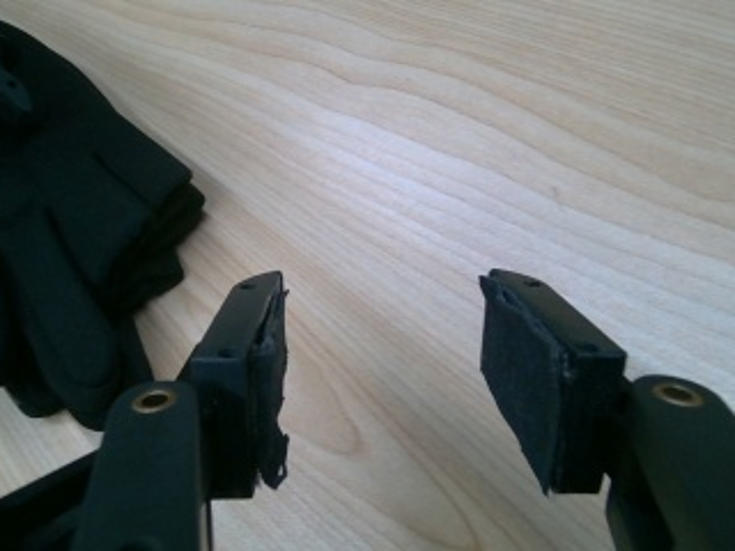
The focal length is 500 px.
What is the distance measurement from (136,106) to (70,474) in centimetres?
21.0

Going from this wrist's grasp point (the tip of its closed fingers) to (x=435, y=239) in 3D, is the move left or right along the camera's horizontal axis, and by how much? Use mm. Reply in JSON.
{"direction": "right", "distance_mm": 19}

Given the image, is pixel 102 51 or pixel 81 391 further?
pixel 102 51

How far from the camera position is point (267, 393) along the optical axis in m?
0.08

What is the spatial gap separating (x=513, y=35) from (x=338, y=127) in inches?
3.07

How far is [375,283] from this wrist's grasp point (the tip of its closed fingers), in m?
0.05

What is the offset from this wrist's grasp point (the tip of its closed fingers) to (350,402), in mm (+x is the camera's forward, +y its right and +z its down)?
(37, -9, 32)

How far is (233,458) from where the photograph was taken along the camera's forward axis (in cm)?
7.1

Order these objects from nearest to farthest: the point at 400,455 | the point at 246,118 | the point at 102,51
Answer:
1. the point at 400,455
2. the point at 246,118
3. the point at 102,51

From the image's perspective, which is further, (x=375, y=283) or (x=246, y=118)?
(x=246, y=118)

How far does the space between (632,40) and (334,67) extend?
11.4 cm

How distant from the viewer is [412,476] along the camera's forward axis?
137 millimetres

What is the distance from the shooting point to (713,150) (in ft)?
0.53

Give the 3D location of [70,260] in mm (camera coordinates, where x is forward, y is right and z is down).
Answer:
(170, -105, -5)

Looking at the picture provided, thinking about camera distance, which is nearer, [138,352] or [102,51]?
[138,352]

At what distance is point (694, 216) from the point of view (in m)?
0.15

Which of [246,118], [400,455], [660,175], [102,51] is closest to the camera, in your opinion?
[400,455]

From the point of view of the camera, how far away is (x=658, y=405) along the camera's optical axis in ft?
0.22

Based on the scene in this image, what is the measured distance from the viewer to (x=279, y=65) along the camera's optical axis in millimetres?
220

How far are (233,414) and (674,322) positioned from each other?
12.7 cm

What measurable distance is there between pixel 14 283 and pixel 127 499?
155 mm

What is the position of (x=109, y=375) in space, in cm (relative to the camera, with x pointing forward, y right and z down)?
(15.2, -8.1, 3.1)

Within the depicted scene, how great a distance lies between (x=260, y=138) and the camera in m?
0.20

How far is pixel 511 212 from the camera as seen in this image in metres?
0.17

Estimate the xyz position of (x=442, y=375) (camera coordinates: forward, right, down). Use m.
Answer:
(0.148, 0.022, 0.029)

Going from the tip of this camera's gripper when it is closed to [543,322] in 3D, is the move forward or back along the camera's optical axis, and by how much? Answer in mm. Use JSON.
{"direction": "back", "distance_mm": 35}
